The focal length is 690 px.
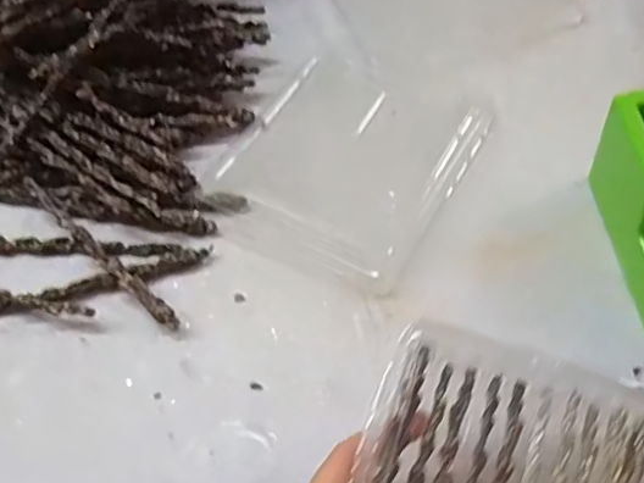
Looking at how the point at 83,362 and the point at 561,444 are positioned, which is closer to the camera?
the point at 561,444

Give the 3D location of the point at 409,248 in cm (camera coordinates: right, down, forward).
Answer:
(5.8, 0.6, 44.7)

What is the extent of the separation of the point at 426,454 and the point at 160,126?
30.0 cm

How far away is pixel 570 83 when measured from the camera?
0.517m

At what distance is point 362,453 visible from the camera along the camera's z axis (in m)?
0.309

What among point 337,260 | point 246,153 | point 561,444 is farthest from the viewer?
point 246,153

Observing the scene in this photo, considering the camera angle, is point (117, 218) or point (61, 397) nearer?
point (61, 397)

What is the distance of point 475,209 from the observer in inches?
18.17

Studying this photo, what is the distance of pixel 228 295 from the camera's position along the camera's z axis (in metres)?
0.440

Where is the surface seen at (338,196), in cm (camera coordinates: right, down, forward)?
(1.3, -2.8, 47.3)

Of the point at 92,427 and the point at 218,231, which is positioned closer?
the point at 92,427

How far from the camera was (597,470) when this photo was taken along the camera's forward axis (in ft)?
1.010

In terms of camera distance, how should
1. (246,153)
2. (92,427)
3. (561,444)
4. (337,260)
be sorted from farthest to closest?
(246,153)
(337,260)
(92,427)
(561,444)

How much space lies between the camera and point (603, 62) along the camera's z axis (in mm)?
527

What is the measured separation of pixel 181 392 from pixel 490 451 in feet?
0.616

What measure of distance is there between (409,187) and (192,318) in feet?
0.547

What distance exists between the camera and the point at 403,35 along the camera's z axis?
561mm

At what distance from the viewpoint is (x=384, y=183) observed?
474 mm

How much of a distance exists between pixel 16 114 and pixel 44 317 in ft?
0.483

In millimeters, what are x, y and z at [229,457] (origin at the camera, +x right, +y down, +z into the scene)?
(-50, 121, 378)

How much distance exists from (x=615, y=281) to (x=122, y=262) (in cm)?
31.0

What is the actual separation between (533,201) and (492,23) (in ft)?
0.568

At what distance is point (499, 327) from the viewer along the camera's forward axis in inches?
16.37
